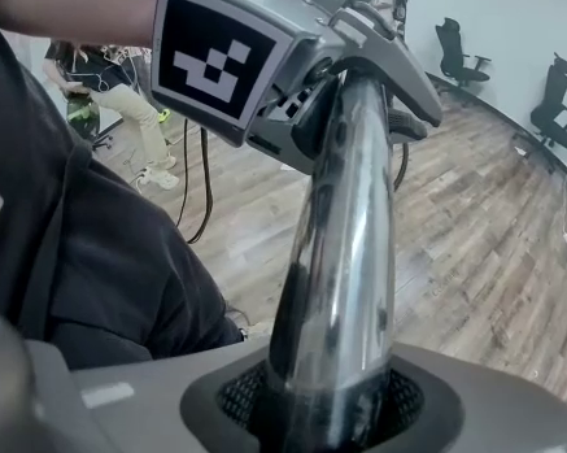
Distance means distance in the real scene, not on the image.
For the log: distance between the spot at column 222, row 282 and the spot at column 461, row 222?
Approx. 137.0 centimeters.
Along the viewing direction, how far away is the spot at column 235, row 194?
Approx. 126.7 centimeters.
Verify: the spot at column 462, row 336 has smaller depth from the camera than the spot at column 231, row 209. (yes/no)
Yes.
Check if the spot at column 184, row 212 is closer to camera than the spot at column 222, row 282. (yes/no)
No.
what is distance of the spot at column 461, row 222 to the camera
Approx. 86.5 centimeters.
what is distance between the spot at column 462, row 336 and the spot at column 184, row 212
Approx. 168.7 centimeters.
